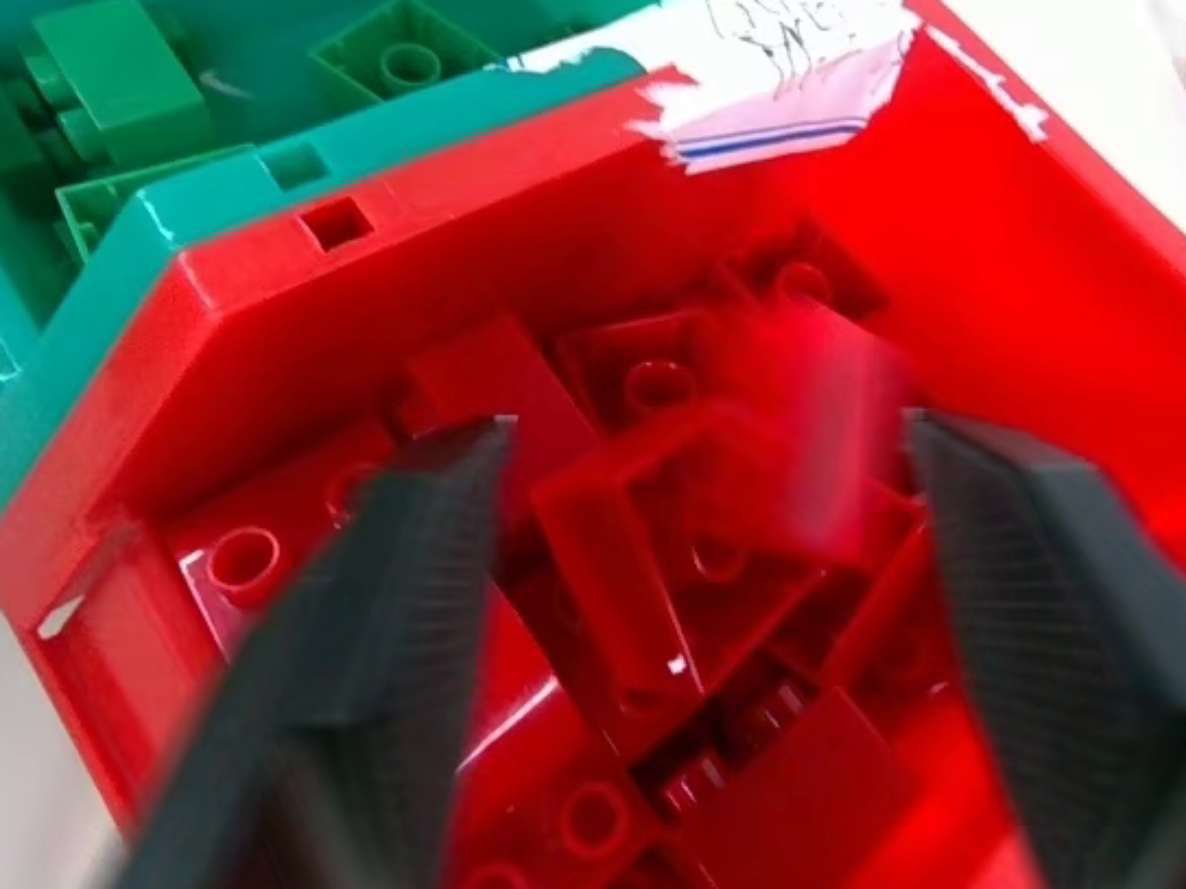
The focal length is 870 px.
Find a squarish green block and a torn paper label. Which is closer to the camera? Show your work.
Squarish green block: at (121, 92), depth ≈ 15.9 cm
Torn paper label: at (791, 49), depth ≈ 12.5 cm
Depths: 12.5 < 15.9
Closer to the camera: torn paper label
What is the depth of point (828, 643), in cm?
13.6
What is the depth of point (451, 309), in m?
0.114
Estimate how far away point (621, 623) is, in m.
0.118
